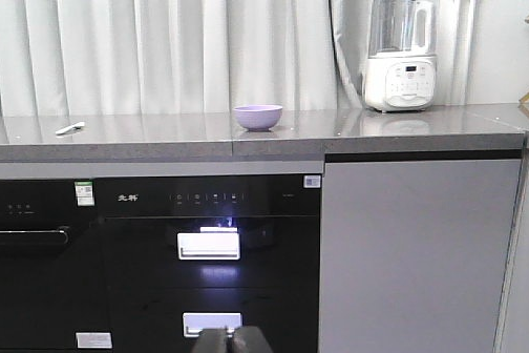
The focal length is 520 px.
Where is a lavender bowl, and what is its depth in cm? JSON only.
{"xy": [256, 118], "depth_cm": 134.9}
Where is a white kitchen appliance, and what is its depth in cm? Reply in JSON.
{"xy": [401, 73], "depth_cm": 158.0}
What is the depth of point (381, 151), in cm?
125.2
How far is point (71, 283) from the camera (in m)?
1.443
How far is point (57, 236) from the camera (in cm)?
137.3
